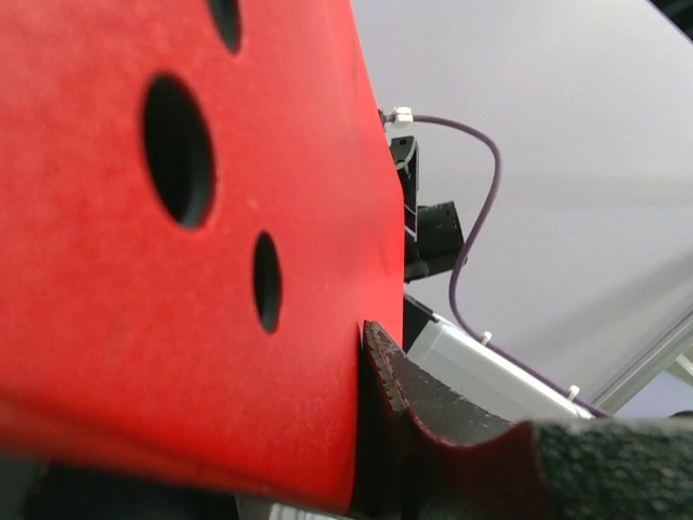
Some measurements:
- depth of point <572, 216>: 63.2 cm
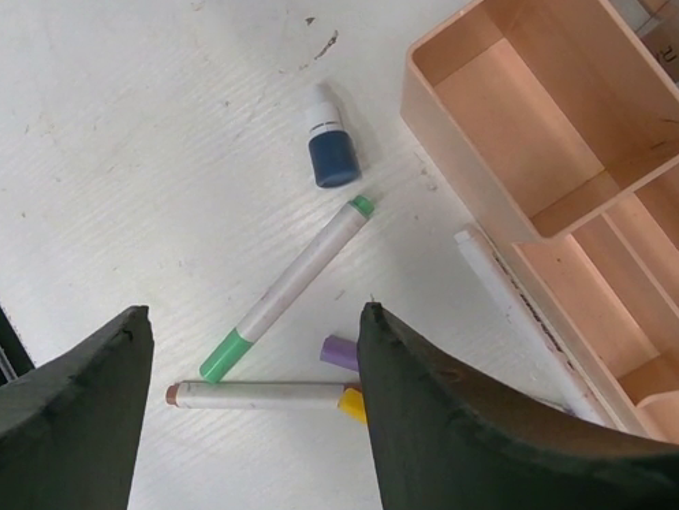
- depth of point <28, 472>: 6.5 cm
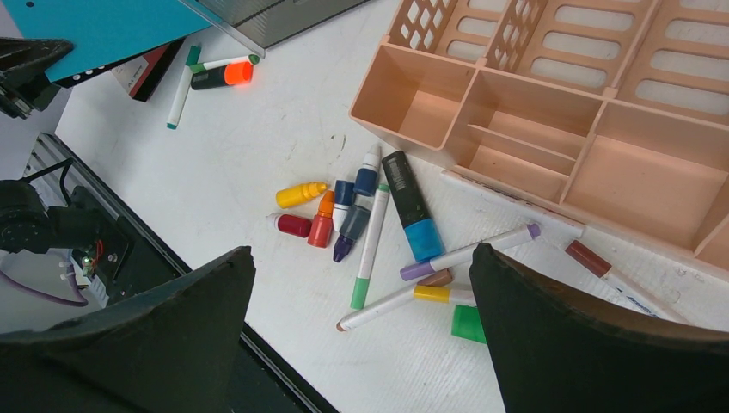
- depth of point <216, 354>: 11.0 cm
